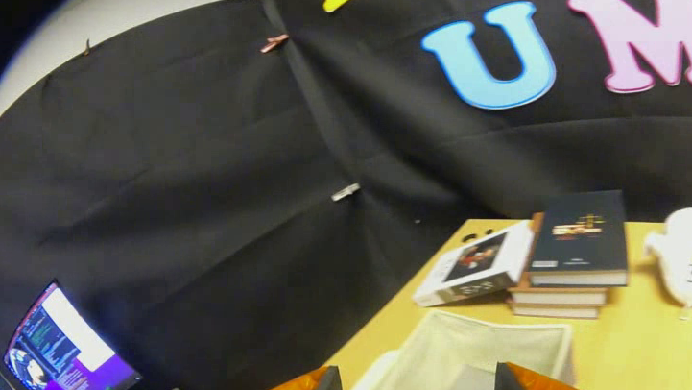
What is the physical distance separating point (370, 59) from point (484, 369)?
997mm

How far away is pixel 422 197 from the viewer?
1051 millimetres

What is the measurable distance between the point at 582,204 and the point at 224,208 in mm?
981

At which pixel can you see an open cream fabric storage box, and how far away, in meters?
(459, 334), 0.353 meters

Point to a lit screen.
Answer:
[66,356]

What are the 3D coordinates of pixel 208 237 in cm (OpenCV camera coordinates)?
(-43.8, 13.2, 92.0)

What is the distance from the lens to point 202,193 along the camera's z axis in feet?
3.074

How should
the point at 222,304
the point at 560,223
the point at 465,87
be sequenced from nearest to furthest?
the point at 560,223
the point at 465,87
the point at 222,304

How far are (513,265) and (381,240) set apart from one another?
725mm

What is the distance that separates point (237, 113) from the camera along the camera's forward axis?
103.9 centimetres

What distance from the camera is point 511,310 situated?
0.499 metres

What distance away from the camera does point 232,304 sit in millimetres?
894

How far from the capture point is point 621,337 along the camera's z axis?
0.960ft

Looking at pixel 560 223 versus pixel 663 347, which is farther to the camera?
pixel 560 223

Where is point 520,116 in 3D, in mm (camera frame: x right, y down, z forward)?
(432, -253, 707)

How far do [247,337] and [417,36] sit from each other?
3.776 feet

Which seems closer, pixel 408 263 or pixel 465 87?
pixel 465 87

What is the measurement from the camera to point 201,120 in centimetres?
97.4

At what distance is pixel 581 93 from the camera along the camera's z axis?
559 millimetres
